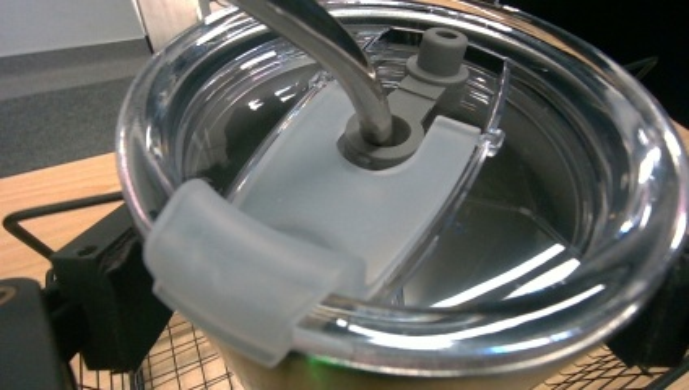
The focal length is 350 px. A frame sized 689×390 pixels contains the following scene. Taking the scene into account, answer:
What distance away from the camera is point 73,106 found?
1.227 meters

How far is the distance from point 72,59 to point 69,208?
1.683m

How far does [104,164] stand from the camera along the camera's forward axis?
0.293m

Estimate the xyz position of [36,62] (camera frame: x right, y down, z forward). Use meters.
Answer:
(-1.187, -0.512, 1.350)

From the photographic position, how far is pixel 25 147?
1100 millimetres

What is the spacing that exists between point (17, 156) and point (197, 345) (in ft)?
4.187

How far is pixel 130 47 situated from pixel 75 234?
1.542 metres

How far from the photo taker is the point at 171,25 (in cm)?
160.8

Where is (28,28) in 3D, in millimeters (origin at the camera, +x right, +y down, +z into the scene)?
(-1120, -591, 1244)

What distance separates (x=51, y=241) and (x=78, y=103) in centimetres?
128.7

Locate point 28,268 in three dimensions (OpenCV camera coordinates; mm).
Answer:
(-211, 49, 233)

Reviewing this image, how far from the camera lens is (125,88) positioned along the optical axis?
4.296 feet

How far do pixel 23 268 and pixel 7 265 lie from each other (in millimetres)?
11

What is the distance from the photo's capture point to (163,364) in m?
0.204

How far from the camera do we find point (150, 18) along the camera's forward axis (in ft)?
5.348

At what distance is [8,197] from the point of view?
26.7cm

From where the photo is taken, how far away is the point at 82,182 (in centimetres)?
28.1
